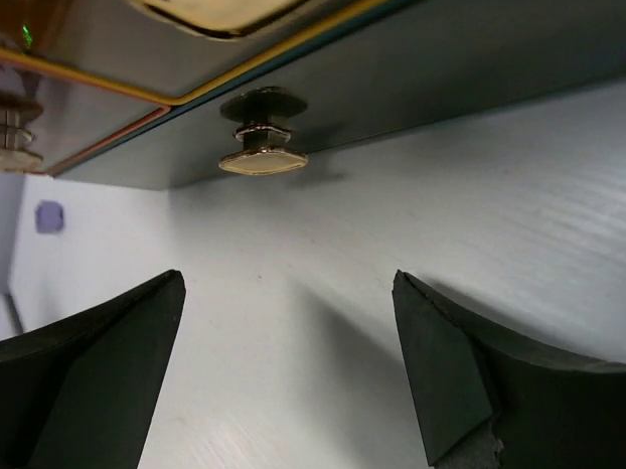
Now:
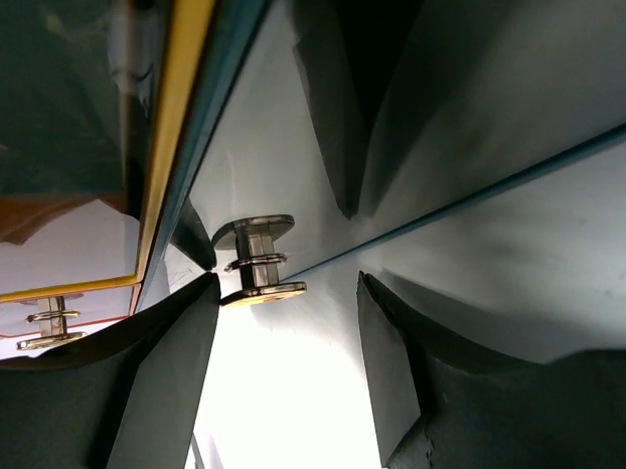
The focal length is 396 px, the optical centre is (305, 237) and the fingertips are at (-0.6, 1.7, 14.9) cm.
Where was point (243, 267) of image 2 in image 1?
[250, 133]
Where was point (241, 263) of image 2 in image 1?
[251, 129]
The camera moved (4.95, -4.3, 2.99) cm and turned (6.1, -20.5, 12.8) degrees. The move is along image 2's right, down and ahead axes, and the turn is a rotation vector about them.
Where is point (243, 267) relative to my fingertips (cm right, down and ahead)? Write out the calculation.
In image 1: (250, 133)
Lens distortion: small
Corrected for the turn = (250, 133) rotated by (-6.1, 20.5, -12.8) degrees = (375, 175)
Shift in x = 375 - 243 = 132 px
Pixels from centre = 375 - 305 = 70 px
Depth = (focal length * move right - pixels from centre * move ahead) / shift = (396 * 4.95 - 70 * 2.99) / 132 = (1960.2 - 209.3) / 132 = 1750.9 / 132 = 13.3 cm
Right of the camera = (x - centre x) * depth / focal length = (243 - 305) * 13.3 / 396 = -2.1 cm
Down from the camera = (y - centre y) * depth / focal length = (267 - 237) * 13.3 / 396 = 1.0 cm
Offset = (right, down, depth) - fingertips = (-2.1, 1.0, 13.3) - (-0.6, 1.7, 14.9) = (-1.5, -0.7, -1.6) cm
If I closed now, would that point be between the fingertips? maybe
